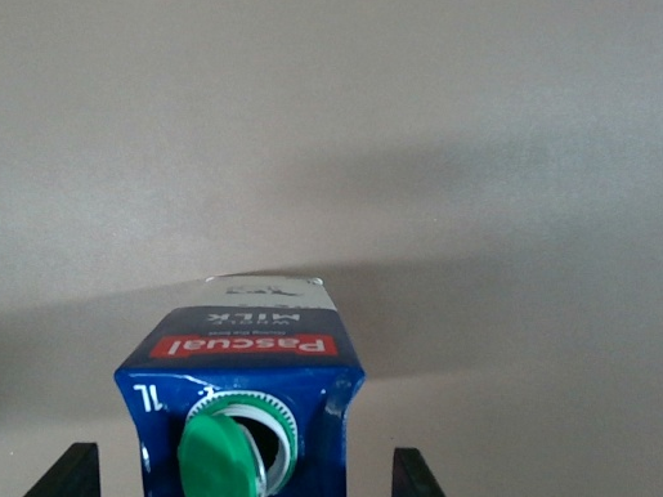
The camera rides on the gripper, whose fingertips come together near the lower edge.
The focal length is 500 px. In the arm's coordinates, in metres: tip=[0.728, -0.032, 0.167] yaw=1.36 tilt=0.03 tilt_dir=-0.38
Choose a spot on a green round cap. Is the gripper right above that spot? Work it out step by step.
Green round cap: pixel (218, 461)
Going straight down, the gripper lands at: (246, 474)
Gap right in the picture ≈ -0.004 m
Gap up in the picture ≈ 0.024 m
Picture right, in the arm's axes = (cos(yaw), sin(yaw)) = (cos(1.36), sin(1.36)) = (0.209, 0.978)
Picture up, in the arm's axes = (-sin(yaw), cos(yaw)) = (-0.978, 0.209)
Move = gap right · picture right + gap up · picture up = -0.004 · (0.209, 0.978) + 0.024 · (-0.978, 0.209) = (-0.024, 0.001) m
New position = tip + move = (0.728, -0.032) + (-0.024, 0.001) = (0.704, -0.031) m
Distance to move = √((-0.024)² + 0.001²) = 0.024 m
Lined up (within 0.02 m)? 0.024 ≥ 0.02, so no
